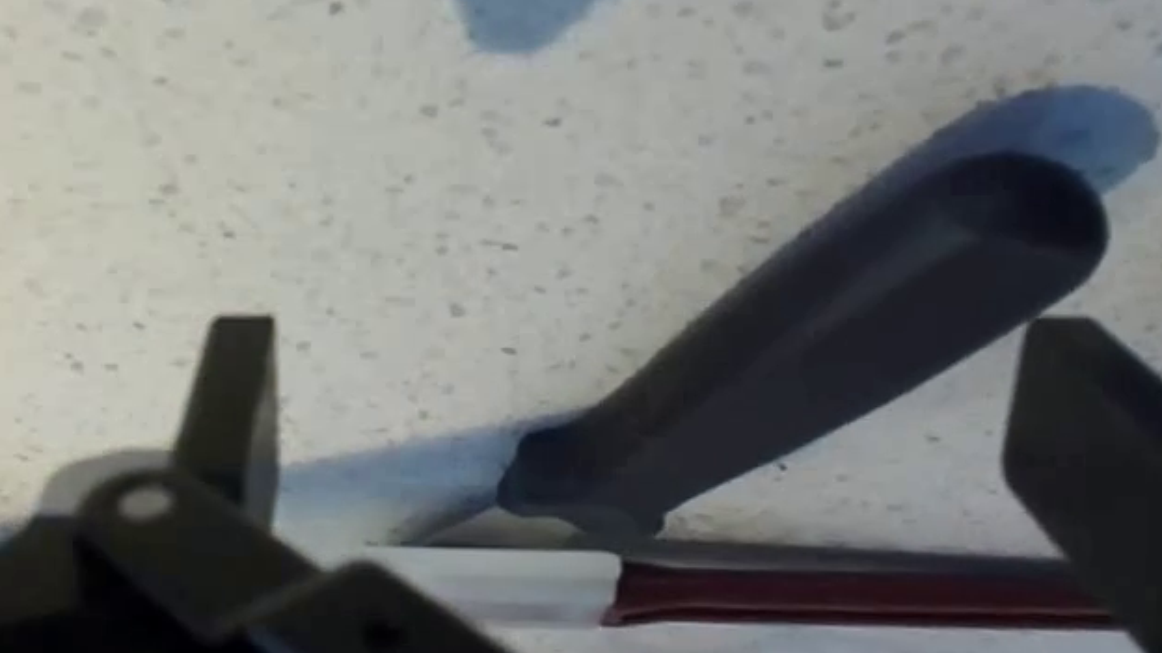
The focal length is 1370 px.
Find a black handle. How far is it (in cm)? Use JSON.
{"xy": [954, 248], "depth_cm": 18.7}
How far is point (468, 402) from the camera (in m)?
0.266
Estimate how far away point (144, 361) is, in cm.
26.0
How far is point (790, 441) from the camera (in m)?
0.234
